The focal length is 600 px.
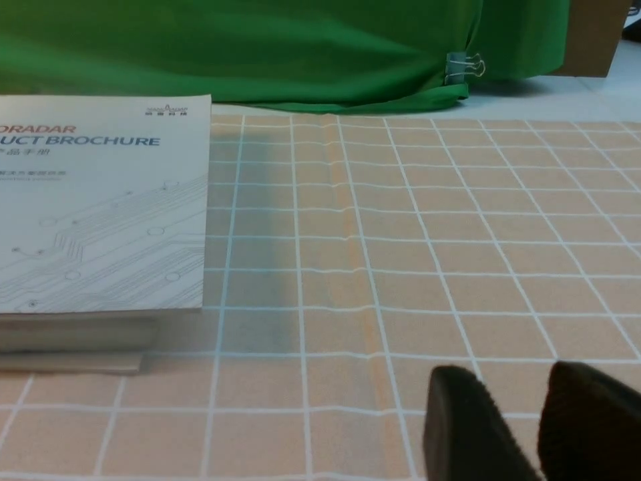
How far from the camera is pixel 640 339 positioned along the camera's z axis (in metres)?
0.347

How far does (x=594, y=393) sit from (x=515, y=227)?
0.354 metres

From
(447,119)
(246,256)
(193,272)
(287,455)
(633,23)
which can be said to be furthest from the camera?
(633,23)

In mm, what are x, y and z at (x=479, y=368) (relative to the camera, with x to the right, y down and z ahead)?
(83, 68, 324)

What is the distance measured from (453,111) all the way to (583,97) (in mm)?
141

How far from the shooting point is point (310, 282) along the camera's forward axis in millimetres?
379

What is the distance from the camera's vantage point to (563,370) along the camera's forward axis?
4.15 inches

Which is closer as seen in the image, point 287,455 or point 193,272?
point 287,455

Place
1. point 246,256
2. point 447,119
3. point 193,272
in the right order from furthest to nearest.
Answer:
point 447,119, point 246,256, point 193,272

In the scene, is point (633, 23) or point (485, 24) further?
point (633, 23)

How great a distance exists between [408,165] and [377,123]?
84 mm

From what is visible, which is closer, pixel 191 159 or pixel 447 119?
pixel 191 159

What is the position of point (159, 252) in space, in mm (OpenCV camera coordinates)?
(-86, 6, 320)

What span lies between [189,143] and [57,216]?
0.367ft

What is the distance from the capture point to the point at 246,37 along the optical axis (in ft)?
1.840

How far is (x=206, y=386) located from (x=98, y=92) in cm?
38.0

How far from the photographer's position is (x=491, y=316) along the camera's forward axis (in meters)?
0.358

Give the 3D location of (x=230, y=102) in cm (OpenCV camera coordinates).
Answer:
(-8.8, -13.5, 59.3)

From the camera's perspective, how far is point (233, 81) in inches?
22.96

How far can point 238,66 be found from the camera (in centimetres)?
57.7

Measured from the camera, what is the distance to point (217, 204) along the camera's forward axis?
451 millimetres

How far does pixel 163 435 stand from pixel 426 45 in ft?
1.405

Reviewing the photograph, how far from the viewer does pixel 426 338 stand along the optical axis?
1.119 feet
